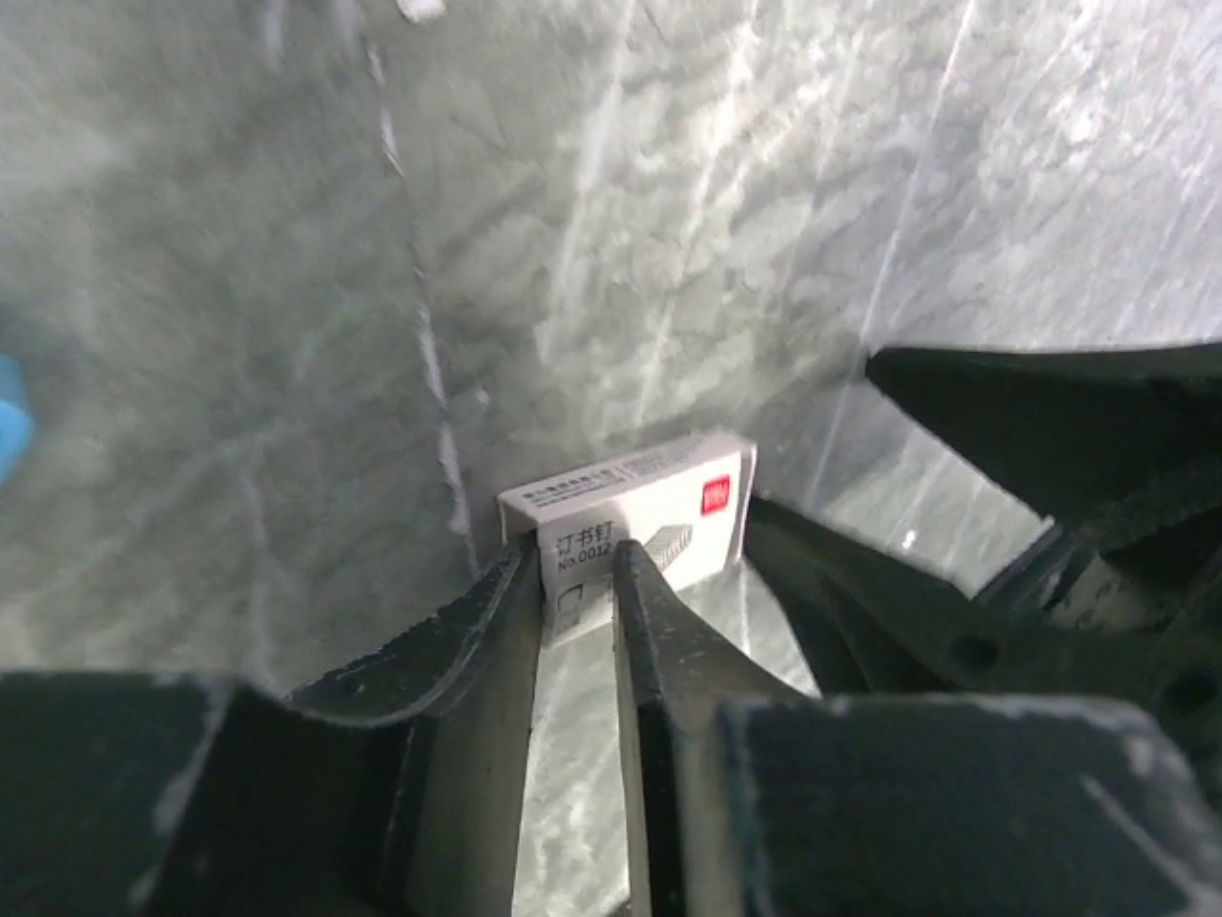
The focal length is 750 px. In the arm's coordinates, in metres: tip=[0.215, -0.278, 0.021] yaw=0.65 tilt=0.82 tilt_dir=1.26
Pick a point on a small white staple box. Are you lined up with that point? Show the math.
Small white staple box: pixel (676, 495)
Spot straight below the gripper: (578, 552)
Error right in the picture ~ 0.022 m
Error up in the picture ~ 0.007 m
Picture right, in the arm's axes = (cos(yaw), sin(yaw)) = (cos(0.65), sin(0.65)) = (0.796, 0.605)
Picture up, in the arm's axes = (-sin(yaw), cos(yaw)) = (-0.605, 0.796)
Move = error right * picture right + error up * picture up = 0.022 * (0.796, 0.605) + 0.007 * (-0.605, 0.796) = (0.013, 0.019) m
Goal = tip + move = (0.215, -0.278) + (0.013, 0.019) = (0.228, -0.259) m
Length of the move = sqrt(0.013**2 + 0.019**2) = 0.023 m
Lined up (within 0.02 m)? 0.023 >= 0.02, so no
